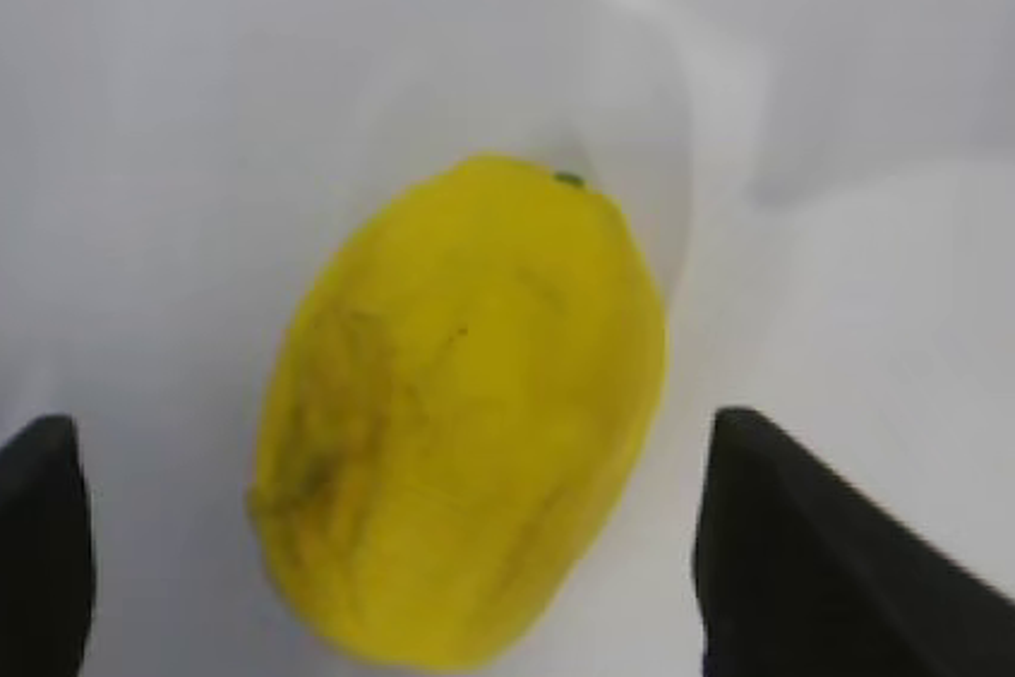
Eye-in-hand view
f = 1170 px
> Any idea how wide the yellow lemon is?
[A] 2.7 centimeters [B] 4.7 centimeters
[B]
> Guess the length of the yellow lemon.
[A] 6.6 centimeters [B] 3.7 centimeters
[A]
> Give me the depth of the yellow lemon.
[A] 13.6 centimeters [B] 40.2 centimeters [C] 23.4 centimeters [D] 7.9 centimeters
[A]
